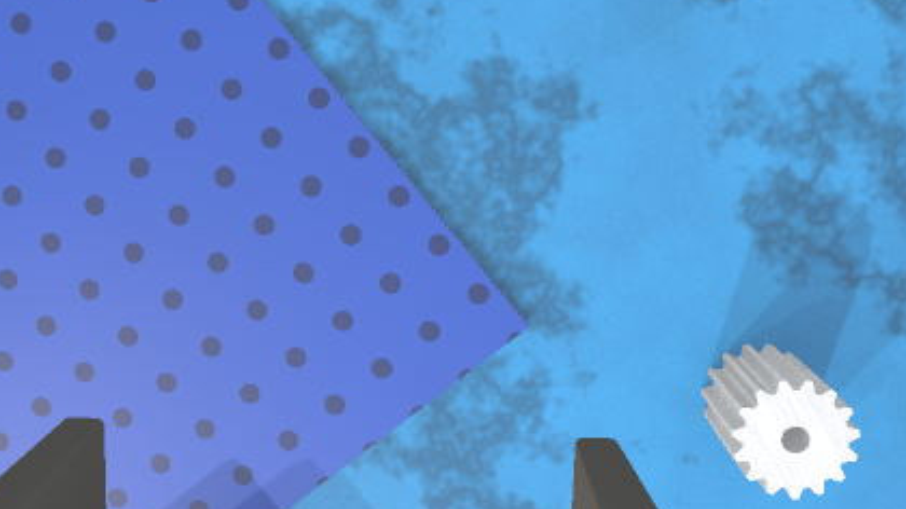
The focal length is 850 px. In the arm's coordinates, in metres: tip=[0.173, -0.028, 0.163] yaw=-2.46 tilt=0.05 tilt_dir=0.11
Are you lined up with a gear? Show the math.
Gear: at (771, 406)
Spot straight below the gripper: (404, 278)
Gap right in the picture ~ 0.079 m
Gap up in the picture ~ -0.017 m
Picture right, in the arm's axes = (cos(yaw), sin(yaw)) = (cos(-2.46), sin(-2.46)) = (-0.777, -0.630)
Picture up, in the arm's axes = (-sin(yaw), cos(yaw)) = (0.630, -0.777)
Move = gap right * picture right + gap up * picture up = 0.079 * (-0.777, -0.630) + (-0.017) * (0.630, -0.777) = (-0.072, -0.037) m
Goal = tip + move = (0.173, -0.028) + (-0.072, -0.037) = (0.101, -0.065) m
Distance to move = sqrt((-0.072)**2 + (-0.037)**2) = 0.081 m
Lined up (within 0.02 m)? 0.081 >= 0.02, so no
